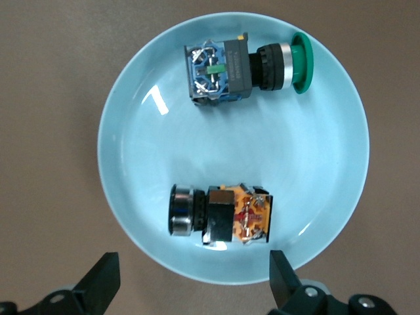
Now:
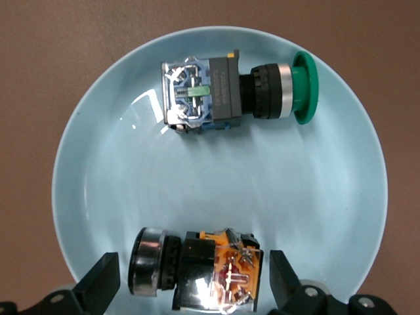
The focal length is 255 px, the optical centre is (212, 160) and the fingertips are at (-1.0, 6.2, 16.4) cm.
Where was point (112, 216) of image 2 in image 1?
[145, 177]
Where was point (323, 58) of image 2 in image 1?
[316, 36]
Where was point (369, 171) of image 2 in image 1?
[354, 131]
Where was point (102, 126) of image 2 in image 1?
[133, 102]
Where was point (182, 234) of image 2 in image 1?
[204, 188]
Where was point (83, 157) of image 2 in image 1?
[119, 129]
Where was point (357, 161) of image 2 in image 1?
[345, 123]
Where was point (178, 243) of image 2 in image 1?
[204, 194]
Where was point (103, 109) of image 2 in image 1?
[133, 88]
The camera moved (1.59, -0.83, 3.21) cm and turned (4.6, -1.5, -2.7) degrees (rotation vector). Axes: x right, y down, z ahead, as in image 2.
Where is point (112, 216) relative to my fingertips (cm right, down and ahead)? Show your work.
Same point in image 1: (145, 177)
Lens distortion: small
With the camera's turn undone = (145, 177) rotated by (-4.6, 1.5, 2.7) degrees = (150, 194)
Disparity in x = 150 − 112 = 38 px
Pixels from centre = 150 − 212 = -62 px
Depth = (focal length × move right − pixels from centre × move ahead) ÷ disparity = (255 × 1.59 − (-62) × 3.21) ÷ 38 = (405.45 − (-199.02)) ÷ 38 = 604.47 ÷ 38 = 15.9 cm
Right of the camera = (x − centre x) × depth ÷ focal length = (112 − 212) × 15.9 ÷ 255 = -6.2 cm
Down from the camera = (y − centre y) × depth ÷ focal length = (216 − 160) × 15.9 ÷ 255 = 3.5 cm
From the fingertips = (right, down, depth) − fingertips = (-6.2, 3.5, 15.9) − (-1.0, 6.2, 16.4) = (-5.2, -2.7, -0.5) cm
If I closed now, would that point be between the fingertips? no
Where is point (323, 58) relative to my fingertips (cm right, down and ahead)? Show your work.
Same point in image 1: (316, 36)
Lens distortion: small
With the camera's turn undone = (316, 36) rotated by (-4.6, 1.5, 2.7) degrees = (325, 64)
Disparity in y = 64 − 58 = 6 px, too small to triangulate
Depth by eye ≈ 15.8 cm
Right of the camera = (x − centre x) × depth ÷ focal length = (323 − 212) × 15.8 ÷ 255 = 6.9 cm
Down from the camera = (y − centre y) × depth ÷ focal length = (58 − 160) × 15.8 ÷ 255 = -6.3 cm
From the fingertips = (right, down, depth) − fingertips = (6.9, -6.3, 15.8) − (-1.0, 6.2, 16.4) = (7.9, -12.5, -0.6) cm
If I closed now, would that point be between the fingertips? no
